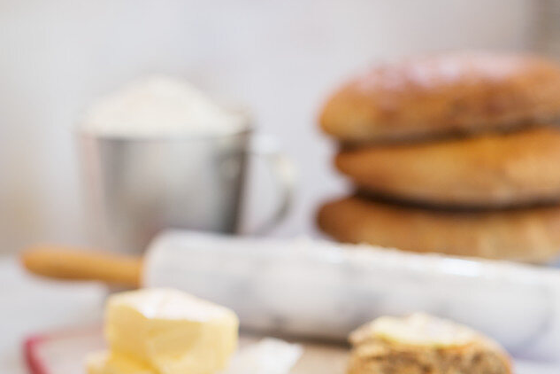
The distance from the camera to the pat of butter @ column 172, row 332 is 74.9 cm.
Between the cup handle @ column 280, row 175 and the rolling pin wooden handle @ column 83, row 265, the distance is 18.3 cm.
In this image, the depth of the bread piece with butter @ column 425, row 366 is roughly 78.9 cm.
